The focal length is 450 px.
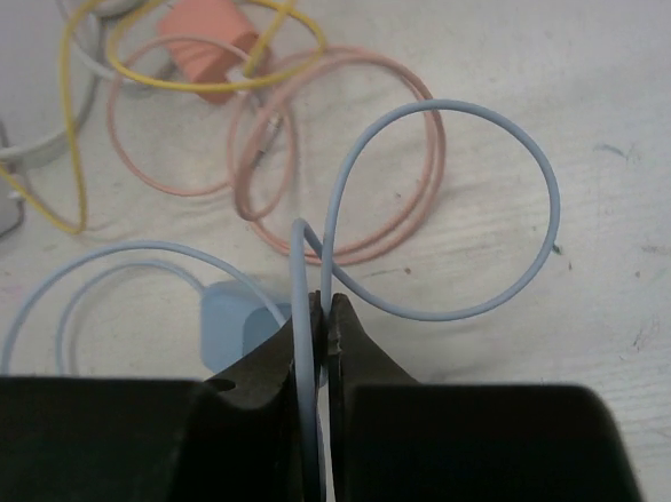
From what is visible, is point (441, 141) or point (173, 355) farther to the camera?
point (173, 355)

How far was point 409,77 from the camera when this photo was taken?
21.0cm

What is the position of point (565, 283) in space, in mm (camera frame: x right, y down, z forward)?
(94, 13, 180)

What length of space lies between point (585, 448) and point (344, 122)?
0.203 m

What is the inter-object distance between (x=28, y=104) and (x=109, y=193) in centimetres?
9.5

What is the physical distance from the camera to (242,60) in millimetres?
220

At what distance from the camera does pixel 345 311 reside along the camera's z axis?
129mm

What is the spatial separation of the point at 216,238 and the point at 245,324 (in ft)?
0.241

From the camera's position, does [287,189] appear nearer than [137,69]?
Yes

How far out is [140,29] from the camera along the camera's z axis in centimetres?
26.7

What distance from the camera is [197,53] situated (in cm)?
21.7

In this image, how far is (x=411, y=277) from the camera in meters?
0.200

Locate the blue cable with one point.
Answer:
(437,104)

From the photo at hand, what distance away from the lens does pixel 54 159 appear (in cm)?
27.8

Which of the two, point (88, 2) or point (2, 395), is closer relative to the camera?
point (2, 395)

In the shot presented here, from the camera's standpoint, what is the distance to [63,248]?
26.9cm

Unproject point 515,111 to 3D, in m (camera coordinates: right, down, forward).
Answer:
(0.079, -0.061, 0.193)

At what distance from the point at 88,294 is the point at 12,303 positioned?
2.40 inches
